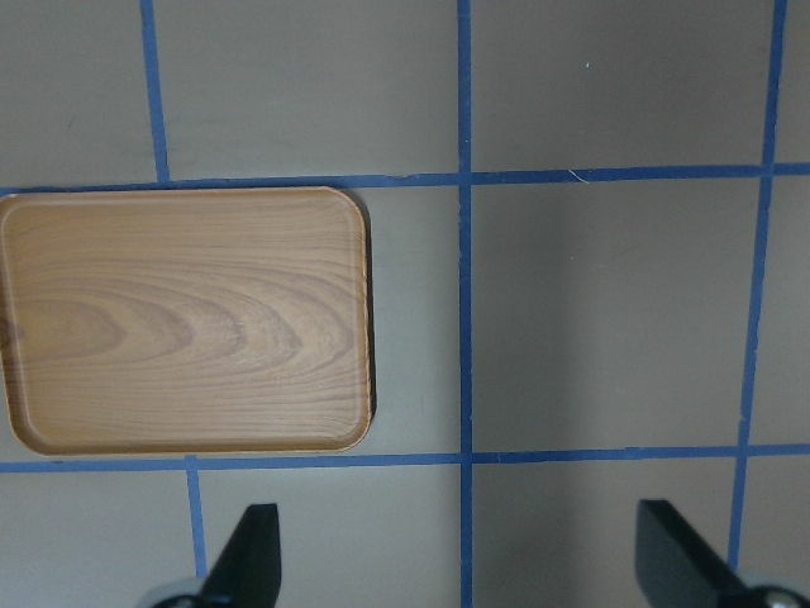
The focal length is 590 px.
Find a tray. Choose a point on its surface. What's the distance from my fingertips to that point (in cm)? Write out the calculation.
Where the fingertips would meet: pixel (453, 516), depth ≈ 16.0 cm
Tray: pixel (184, 317), depth ≈ 49.2 cm
Forward = object depth − fingertip depth = 49.2 − 16.0 = 33.2 cm
Right of the fingertips ≈ -20.2 cm
Down from the fingertips ≈ -4.6 cm
Straight-line distance = √(forward² + right² + down²) = √(33.2² + (-20.2)² + (-4.6)²) = 39.1 cm
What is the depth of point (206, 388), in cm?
50.3
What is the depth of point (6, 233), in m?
0.479
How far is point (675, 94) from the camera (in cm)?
45.8
